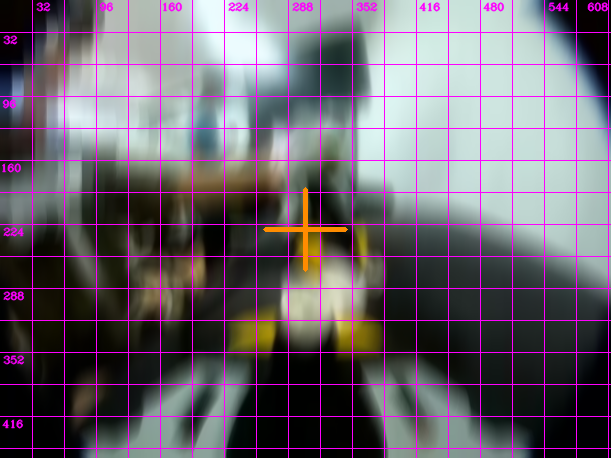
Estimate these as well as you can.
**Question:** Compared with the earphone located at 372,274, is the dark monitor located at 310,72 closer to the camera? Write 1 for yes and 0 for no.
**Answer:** 0

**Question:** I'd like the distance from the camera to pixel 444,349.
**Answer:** Approximately 0.098 m

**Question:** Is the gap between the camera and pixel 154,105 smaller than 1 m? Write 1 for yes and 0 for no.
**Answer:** 0

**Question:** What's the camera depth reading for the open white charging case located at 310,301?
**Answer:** Approximately 0.112 m

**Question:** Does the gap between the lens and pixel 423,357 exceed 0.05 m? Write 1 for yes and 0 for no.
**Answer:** 1

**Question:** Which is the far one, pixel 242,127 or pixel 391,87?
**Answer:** Pixel 242,127

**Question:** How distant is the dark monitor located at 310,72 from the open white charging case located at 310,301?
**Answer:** Approximately 0.847 m

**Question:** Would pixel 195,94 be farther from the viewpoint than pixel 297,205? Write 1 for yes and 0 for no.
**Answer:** 1

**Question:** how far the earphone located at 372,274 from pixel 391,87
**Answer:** Approximately 1.421 m

